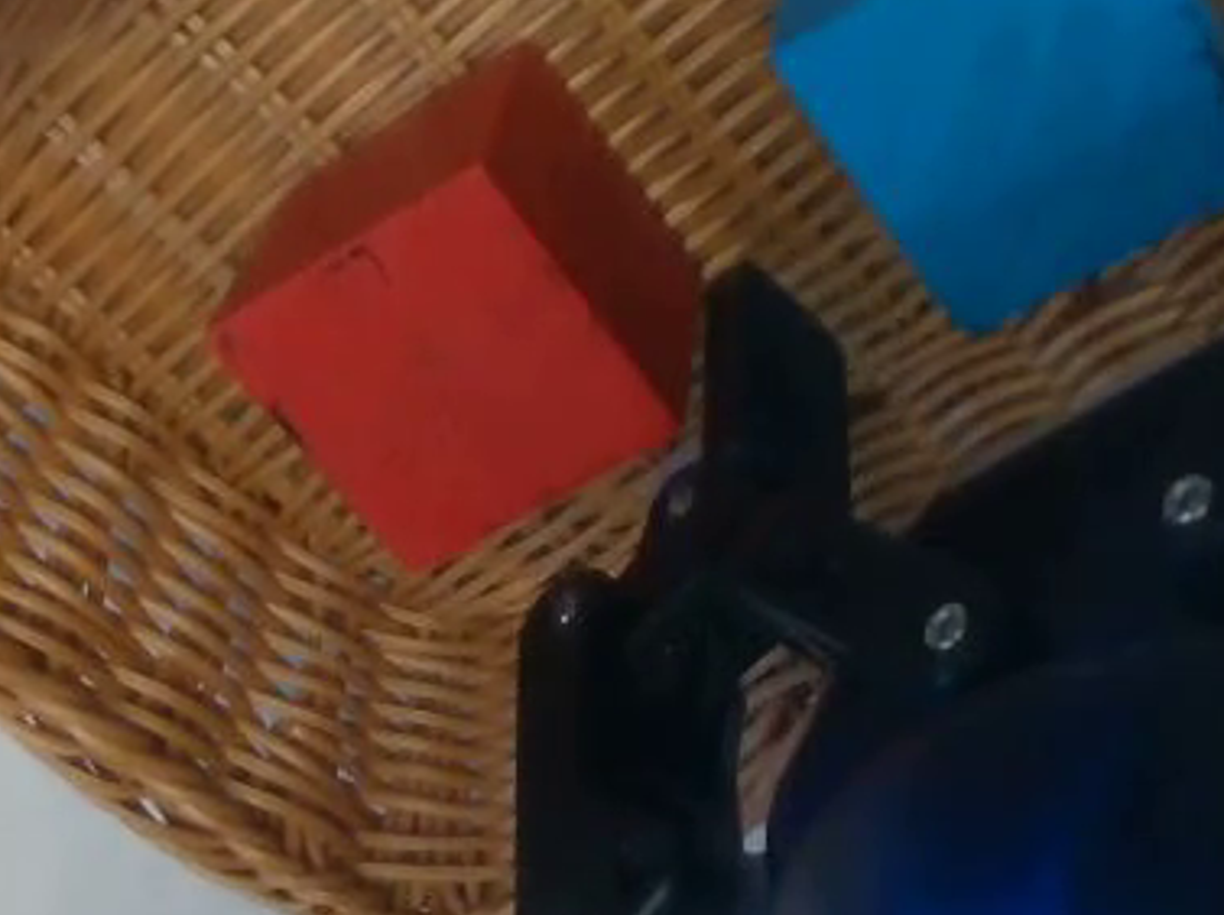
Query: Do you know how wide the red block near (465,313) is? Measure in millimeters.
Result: 66 millimeters
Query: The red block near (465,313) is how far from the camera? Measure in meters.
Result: 0.267 meters
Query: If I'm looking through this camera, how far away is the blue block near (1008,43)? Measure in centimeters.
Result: 24.3 centimeters
